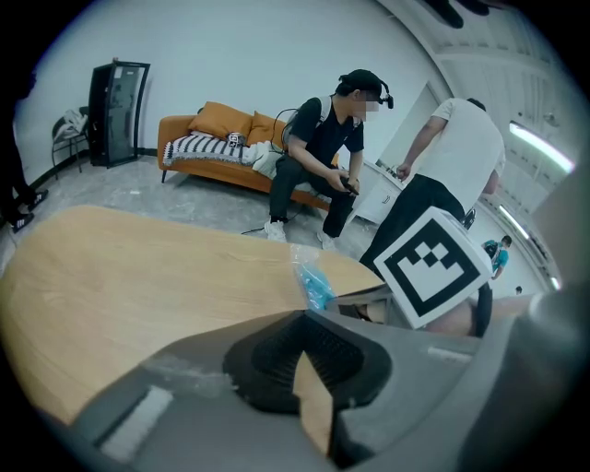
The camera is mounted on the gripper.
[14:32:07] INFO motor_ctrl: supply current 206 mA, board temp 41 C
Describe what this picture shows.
A wide-angle view from a gripper over a wooden table shows a room with a couch, several people and a cube with a black-and-white marker on it.

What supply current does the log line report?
The log line reports a supply current of 206 mA.

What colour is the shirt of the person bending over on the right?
The shirt is white.

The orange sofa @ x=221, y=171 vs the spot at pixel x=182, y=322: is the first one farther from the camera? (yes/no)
yes

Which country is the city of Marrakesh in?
Morocco

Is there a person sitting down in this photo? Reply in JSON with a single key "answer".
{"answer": "yes"}

